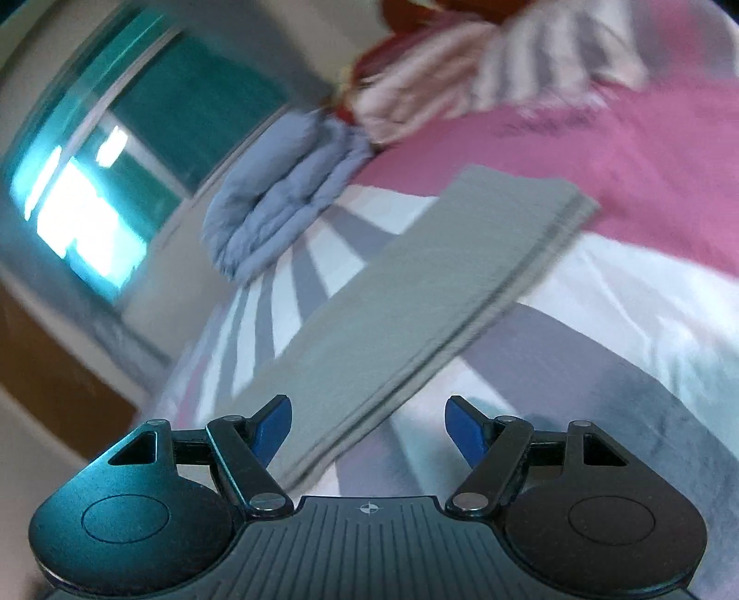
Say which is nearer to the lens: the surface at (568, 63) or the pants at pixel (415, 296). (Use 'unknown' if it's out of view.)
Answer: The pants at pixel (415, 296).
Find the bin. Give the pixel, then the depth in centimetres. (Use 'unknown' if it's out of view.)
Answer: unknown
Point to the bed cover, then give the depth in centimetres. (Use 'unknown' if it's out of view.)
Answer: (646, 162), 17.0 centimeters
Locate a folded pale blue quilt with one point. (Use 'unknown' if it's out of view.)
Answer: (277, 203)
